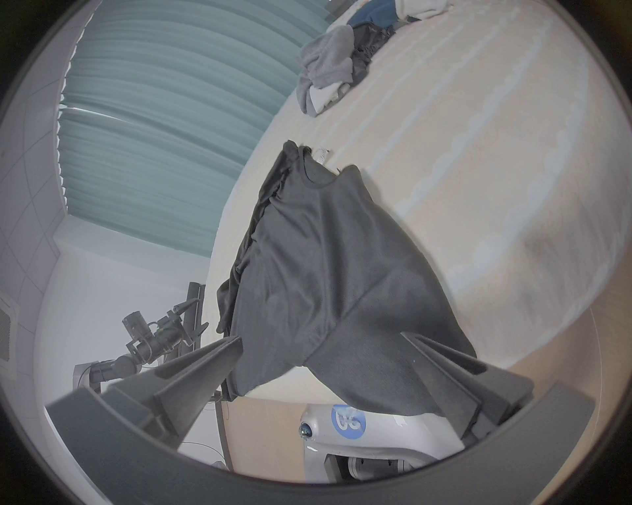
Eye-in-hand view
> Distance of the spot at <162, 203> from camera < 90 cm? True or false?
false
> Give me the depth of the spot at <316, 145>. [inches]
around 11.9 in
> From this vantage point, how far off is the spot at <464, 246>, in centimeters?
around 9.4 cm
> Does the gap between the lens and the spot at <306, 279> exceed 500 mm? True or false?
false
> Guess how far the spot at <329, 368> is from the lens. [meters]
around 0.141 m
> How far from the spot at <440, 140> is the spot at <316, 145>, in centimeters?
around 24.2 cm
